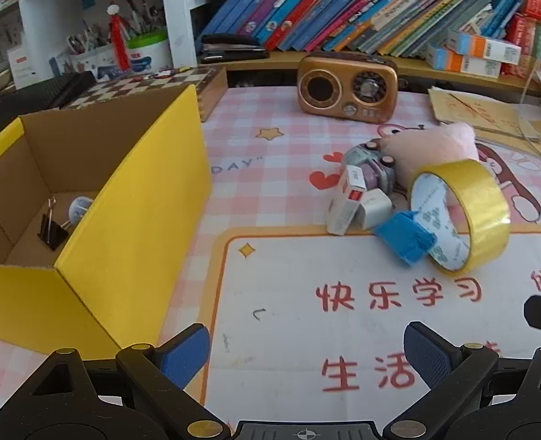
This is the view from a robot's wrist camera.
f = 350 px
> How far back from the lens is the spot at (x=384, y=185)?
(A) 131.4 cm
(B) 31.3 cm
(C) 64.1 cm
(B)
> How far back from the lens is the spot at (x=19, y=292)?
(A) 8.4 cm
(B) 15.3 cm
(B)
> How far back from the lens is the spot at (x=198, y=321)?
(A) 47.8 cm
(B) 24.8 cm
(B)
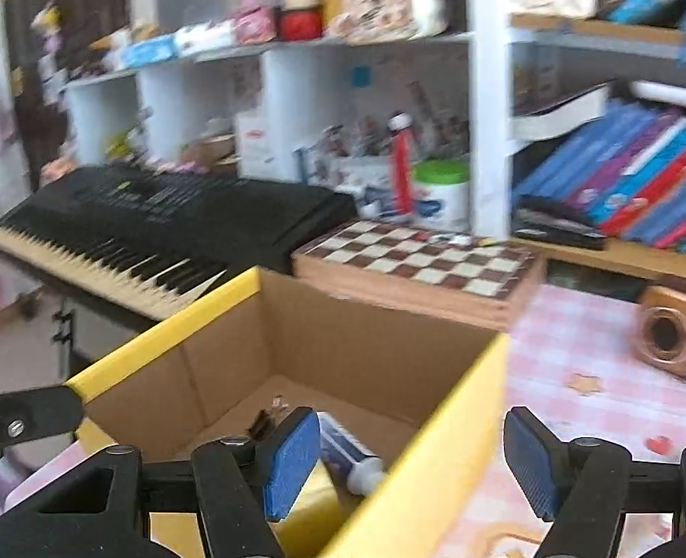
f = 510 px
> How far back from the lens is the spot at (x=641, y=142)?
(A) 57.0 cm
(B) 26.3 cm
(A)
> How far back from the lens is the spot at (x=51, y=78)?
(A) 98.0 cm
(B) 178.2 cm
(B)
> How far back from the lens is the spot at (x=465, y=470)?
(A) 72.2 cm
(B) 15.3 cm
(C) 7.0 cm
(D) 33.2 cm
(D)
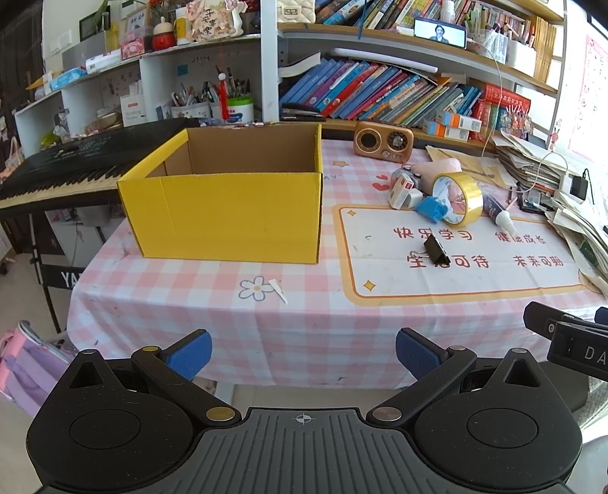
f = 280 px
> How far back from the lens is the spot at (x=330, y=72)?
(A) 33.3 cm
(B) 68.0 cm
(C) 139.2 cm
(B)
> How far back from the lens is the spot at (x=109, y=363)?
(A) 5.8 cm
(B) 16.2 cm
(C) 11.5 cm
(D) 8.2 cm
(D)
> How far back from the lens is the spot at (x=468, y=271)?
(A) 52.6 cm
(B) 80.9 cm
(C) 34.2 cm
(C)
